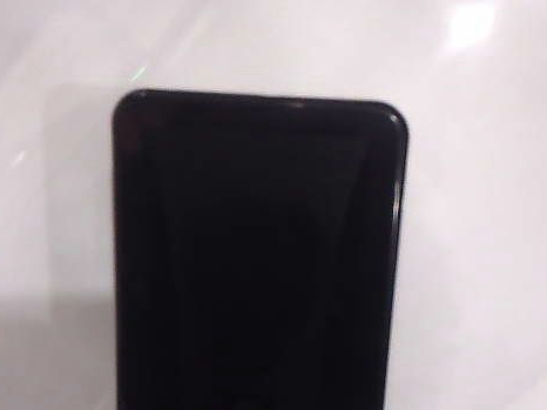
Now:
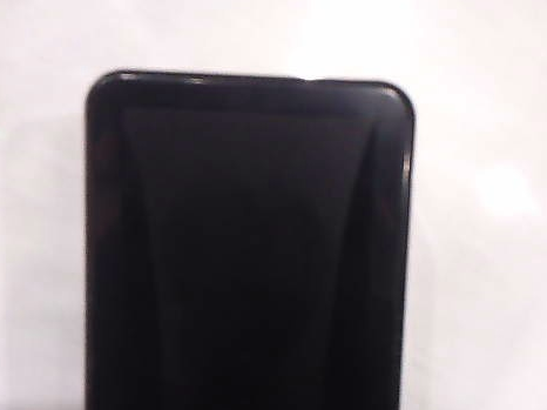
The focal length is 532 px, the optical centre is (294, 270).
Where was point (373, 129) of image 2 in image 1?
moved
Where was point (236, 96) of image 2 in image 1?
moved
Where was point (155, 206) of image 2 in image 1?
moved
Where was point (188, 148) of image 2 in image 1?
moved
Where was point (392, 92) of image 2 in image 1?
moved
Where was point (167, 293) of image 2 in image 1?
moved
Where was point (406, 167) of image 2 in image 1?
moved
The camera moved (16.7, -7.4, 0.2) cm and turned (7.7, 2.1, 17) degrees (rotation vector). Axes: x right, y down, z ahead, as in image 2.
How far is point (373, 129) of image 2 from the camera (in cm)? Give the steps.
Same point in image 1: it moved, so can't triangulate
Depth by eye ~ 8.2 cm
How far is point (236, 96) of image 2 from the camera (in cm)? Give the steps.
Same point in image 1: it moved, so can't triangulate
Depth by eye ~ 8.0 cm
